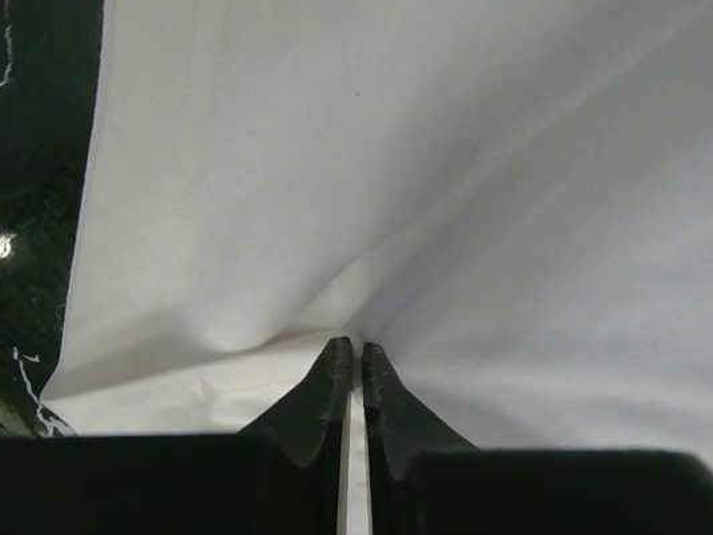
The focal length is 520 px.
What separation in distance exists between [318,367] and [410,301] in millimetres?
35

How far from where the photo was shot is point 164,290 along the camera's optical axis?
15.9 centimetres

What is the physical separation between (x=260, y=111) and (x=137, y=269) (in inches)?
2.64

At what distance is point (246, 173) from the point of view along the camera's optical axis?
0.436 feet

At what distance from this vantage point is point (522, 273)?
13.2 cm

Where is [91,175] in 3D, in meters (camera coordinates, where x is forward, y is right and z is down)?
(0.144, -0.073, -0.025)

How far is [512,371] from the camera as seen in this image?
14.9 centimetres

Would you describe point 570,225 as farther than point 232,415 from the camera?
No

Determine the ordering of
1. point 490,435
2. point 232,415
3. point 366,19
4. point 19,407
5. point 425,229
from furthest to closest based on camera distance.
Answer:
point 19,407
point 232,415
point 490,435
point 425,229
point 366,19

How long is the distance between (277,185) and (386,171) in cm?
2.8

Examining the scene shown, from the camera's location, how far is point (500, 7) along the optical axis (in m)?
0.102

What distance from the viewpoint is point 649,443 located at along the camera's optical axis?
153 millimetres

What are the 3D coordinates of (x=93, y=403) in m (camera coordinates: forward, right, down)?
(0.200, -0.103, 0.053)

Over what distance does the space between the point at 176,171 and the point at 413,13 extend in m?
0.071

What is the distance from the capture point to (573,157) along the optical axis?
0.373 ft

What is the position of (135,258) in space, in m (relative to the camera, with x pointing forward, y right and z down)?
(0.156, -0.066, -0.002)

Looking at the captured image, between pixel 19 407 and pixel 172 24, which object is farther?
pixel 19 407

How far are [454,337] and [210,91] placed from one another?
9.1 centimetres

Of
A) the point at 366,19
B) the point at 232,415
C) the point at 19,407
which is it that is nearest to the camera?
the point at 366,19

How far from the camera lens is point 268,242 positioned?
0.142 metres

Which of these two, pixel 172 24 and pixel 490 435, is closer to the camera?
pixel 172 24

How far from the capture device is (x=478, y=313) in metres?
0.142

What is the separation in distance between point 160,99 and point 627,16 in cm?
10.3
